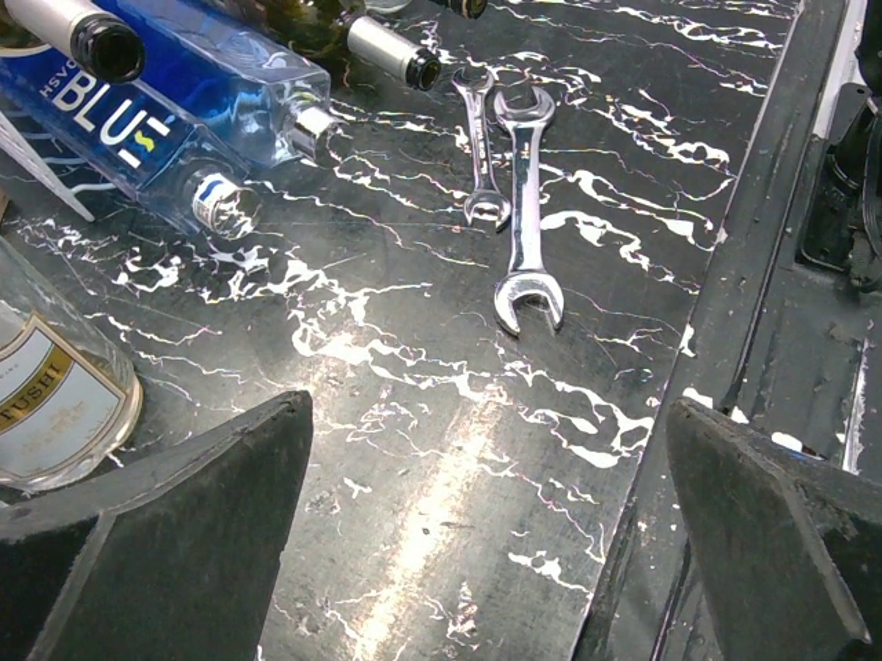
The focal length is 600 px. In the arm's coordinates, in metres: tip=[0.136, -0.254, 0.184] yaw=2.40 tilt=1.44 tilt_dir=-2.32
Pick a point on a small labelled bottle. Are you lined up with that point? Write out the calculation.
Small labelled bottle: at (31, 382)
Spot straight below the gripper: (487, 557)
Offset right in the picture ≈ -0.197 m
Offset up in the picture ≈ 0.055 m
Picture right, in the arm's axes = (cos(yaw), sin(yaw)) = (cos(2.40), sin(2.40)) = (-0.737, 0.675)
Picture up, in the arm's axes = (-sin(yaw), cos(yaw)) = (-0.675, -0.737)
Move = offset right × picture right + offset up × picture up = -0.197 × (-0.737, 0.675) + 0.055 × (-0.675, -0.737) = (0.108, -0.174) m
Target = tip + move = (0.136, -0.254) + (0.108, -0.174) = (0.244, -0.428) m
Distance to move = √(0.108² + (-0.174)²) = 0.205 m
Lined up (within 0.02 m)? 0.205 ≥ 0.02, so no
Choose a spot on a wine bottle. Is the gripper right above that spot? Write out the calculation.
Wine bottle: at (325, 28)
Spot straight below the gripper: (487, 557)
Offset right in the picture ≈ -0.122 m
Offset up in the picture ≈ 0.367 m
Picture right, in the arm's axes = (cos(yaw), sin(yaw)) = (cos(2.40), sin(2.40)) = (-0.737, 0.675)
Picture up, in the arm's axes = (-sin(yaw), cos(yaw)) = (-0.675, -0.737)
Move = offset right × picture right + offset up × picture up = -0.122 × (-0.737, 0.675) + 0.367 × (-0.675, -0.737) = (-0.158, -0.353) m
Target = tip + move = (0.136, -0.254) + (-0.158, -0.353) = (-0.022, -0.607) m
Distance to move = √((-0.158)² + (-0.353)²) = 0.387 m
Lined up (within 0.02 m)? 0.387 ≥ 0.02, so no
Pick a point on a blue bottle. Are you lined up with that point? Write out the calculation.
Blue bottle: at (135, 137)
Spot straight below the gripper: (487, 557)
Offset right in the picture ≈ -0.205 m
Offset up in the picture ≈ 0.218 m
Picture right, in the arm's axes = (cos(yaw), sin(yaw)) = (cos(2.40), sin(2.40)) = (-0.737, 0.675)
Picture up, in the arm's axes = (-sin(yaw), cos(yaw)) = (-0.675, -0.737)
Move = offset right × picture right + offset up × picture up = -0.205 × (-0.737, 0.675) + 0.218 × (-0.675, -0.737) = (0.004, -0.299) m
Target = tip + move = (0.136, -0.254) + (0.004, -0.299) = (0.140, -0.553) m
Distance to move = √(0.004² + (-0.299)²) = 0.299 m
Lined up (within 0.02 m)? 0.299 ≥ 0.02, so no
